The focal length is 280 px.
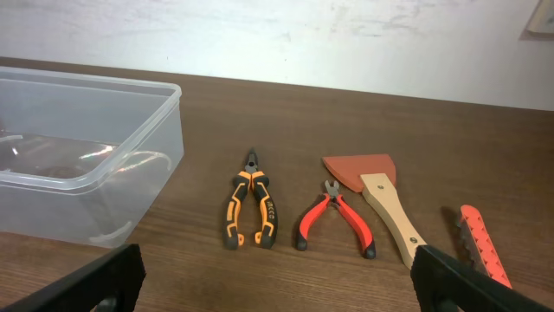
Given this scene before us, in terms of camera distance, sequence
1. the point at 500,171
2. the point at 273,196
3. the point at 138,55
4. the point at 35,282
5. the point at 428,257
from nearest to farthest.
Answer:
the point at 428,257, the point at 35,282, the point at 273,196, the point at 500,171, the point at 138,55

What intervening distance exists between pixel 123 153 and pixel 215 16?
0.433 metres

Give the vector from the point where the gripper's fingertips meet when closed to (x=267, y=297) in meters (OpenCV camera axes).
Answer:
(-0.005, 0.088, 0.146)

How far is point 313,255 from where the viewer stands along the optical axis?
276 mm

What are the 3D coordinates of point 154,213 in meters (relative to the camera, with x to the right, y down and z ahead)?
(-0.133, 0.065, 0.311)

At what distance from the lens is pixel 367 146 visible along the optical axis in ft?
1.412

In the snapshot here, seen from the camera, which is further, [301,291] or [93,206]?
[301,291]

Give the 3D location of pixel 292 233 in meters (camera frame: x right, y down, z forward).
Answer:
(0.019, 0.083, 0.296)

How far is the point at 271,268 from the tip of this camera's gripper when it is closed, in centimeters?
18.3

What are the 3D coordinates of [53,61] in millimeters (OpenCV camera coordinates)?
(-544, -228, 683)

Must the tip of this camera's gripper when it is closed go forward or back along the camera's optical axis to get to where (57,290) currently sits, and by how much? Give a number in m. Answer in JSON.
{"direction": "back", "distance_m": 0.033}

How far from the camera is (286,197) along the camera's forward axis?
1.113 feet

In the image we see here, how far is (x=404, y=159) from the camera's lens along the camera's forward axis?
409 mm

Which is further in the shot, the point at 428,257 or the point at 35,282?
the point at 35,282

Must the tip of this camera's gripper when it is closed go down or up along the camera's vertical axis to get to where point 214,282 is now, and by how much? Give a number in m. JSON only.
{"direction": "down", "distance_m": 0.079}

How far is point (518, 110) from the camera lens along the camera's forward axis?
1.814 feet

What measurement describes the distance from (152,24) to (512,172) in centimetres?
70.0

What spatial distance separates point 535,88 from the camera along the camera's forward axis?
537mm

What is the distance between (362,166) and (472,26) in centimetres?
36.2

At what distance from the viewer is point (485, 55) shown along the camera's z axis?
52.0cm

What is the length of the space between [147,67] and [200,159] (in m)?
0.391

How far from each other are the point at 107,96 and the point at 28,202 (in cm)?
17.8

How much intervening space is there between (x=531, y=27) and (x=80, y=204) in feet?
2.284

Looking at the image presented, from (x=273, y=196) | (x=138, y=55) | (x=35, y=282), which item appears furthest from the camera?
(x=138, y=55)

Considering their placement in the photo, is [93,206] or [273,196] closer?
[93,206]

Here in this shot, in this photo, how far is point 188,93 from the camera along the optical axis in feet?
1.849

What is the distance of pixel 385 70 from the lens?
56.8 centimetres
